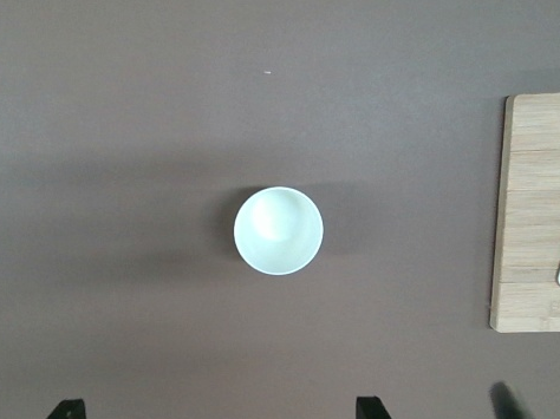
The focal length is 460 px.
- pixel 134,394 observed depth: 0.494 metres
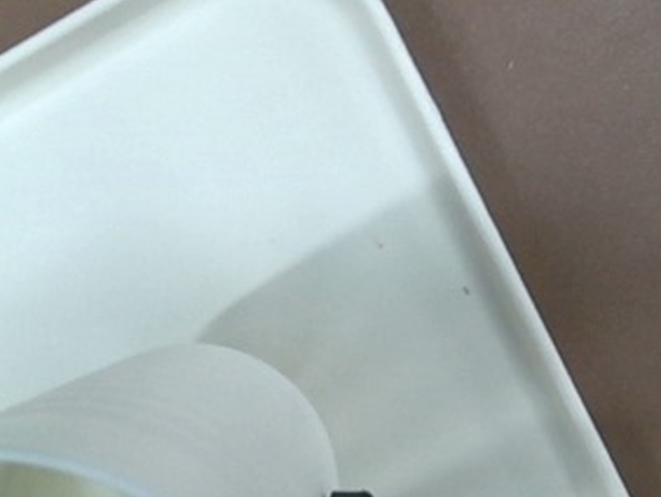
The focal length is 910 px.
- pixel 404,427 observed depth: 0.210 metres
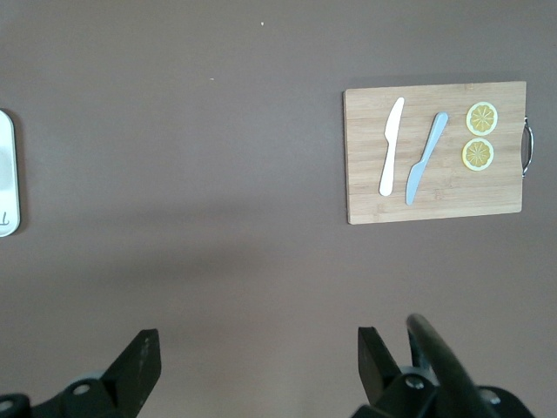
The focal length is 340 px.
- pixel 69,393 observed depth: 0.102 metres
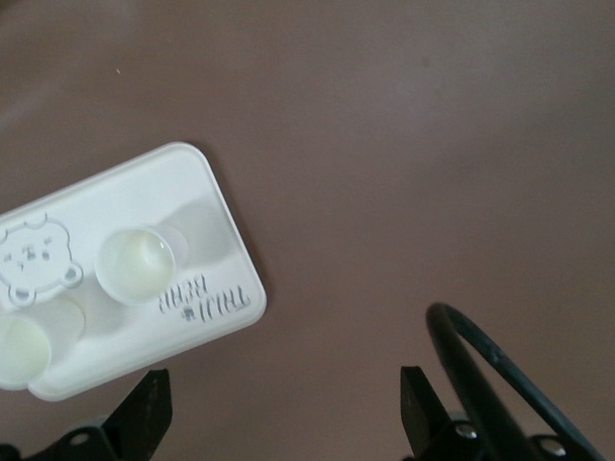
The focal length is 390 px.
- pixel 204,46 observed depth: 0.417 metres
